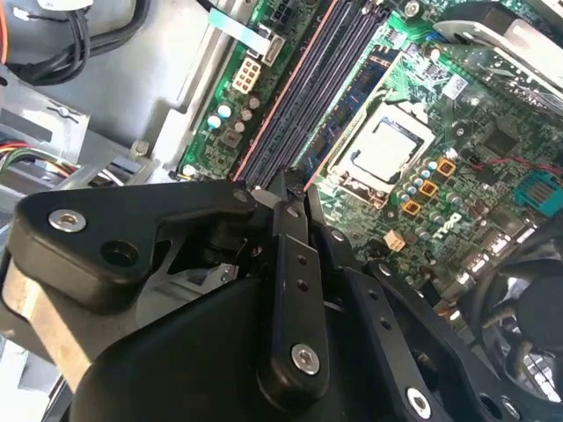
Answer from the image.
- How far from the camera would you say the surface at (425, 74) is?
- The depth at the surface at (425, 74) is 8.6 inches.
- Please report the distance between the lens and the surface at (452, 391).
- The camera is separated from the surface at (452, 391) by 3.2 inches.
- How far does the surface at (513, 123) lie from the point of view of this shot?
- The depth at the surface at (513, 123) is 9.2 inches.
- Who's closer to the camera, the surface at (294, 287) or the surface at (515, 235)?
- Comparing how far the surface at (294, 287) and the surface at (515, 235) are from the camera, the nearer is the surface at (294, 287).
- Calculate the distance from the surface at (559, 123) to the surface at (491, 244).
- The surface at (559, 123) and the surface at (491, 244) sit about 4.1 inches from each other.
